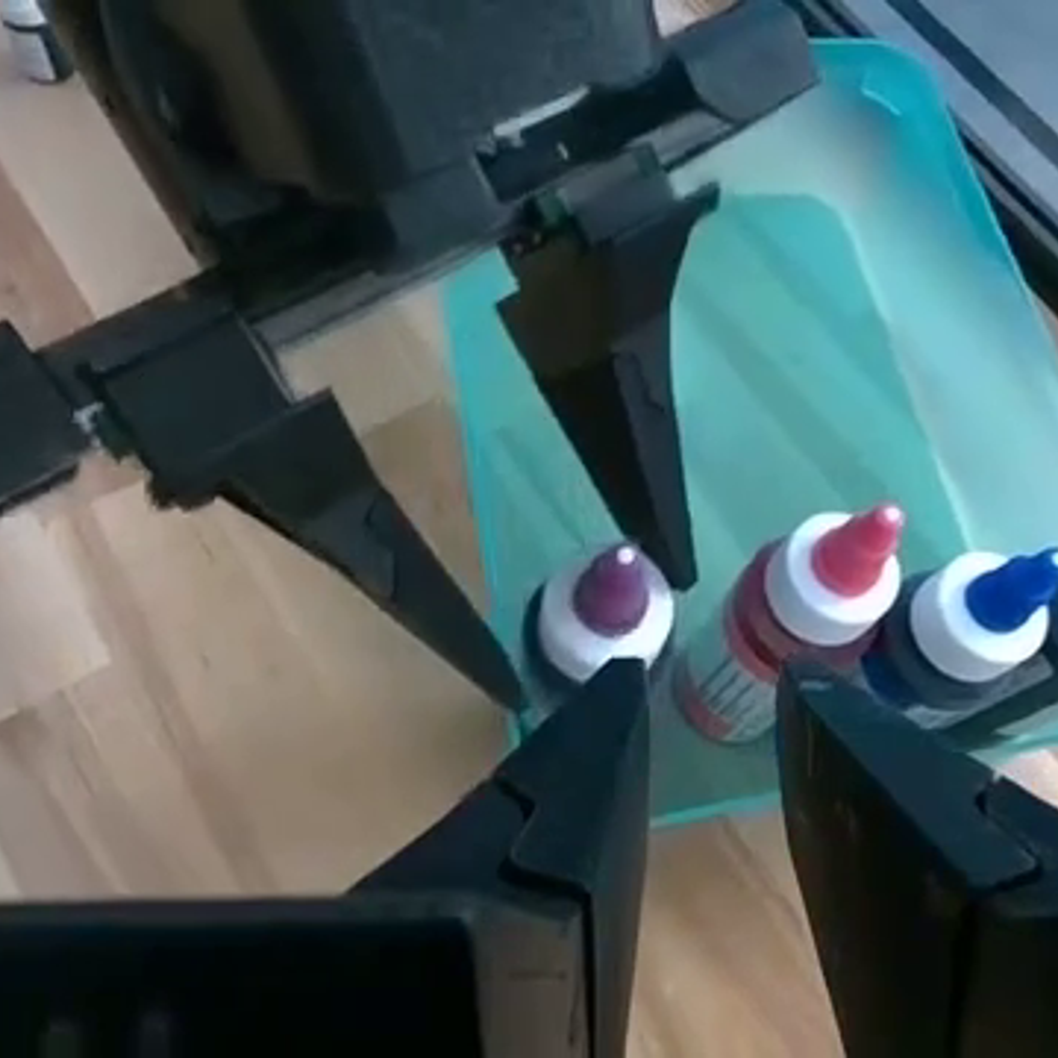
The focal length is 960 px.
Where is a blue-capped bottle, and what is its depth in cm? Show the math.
Location: (950, 659)
Endpoints: (943, 569), (1002, 697)
Span in pixels = √((1002 - 943)² + (697 - 569)²) = 141 px
Actual span ≈ 3.3 cm
Depth = focal length · actual span / span in pixels = 960 · 3.3 / 141 = 22.5 cm
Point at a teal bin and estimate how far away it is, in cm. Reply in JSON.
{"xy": [871, 383], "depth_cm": 36.2}
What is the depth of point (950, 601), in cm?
21.3
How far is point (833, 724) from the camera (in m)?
0.086
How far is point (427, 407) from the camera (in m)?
0.322
